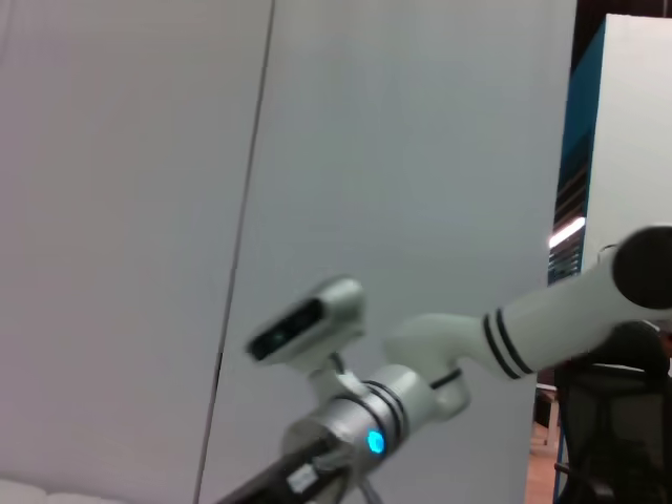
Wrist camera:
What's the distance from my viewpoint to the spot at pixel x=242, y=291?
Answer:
0.848 meters
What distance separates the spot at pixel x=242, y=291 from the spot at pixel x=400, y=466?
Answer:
0.300 meters
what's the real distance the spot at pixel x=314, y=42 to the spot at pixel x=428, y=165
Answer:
0.237 meters
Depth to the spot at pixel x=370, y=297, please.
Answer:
0.825 meters
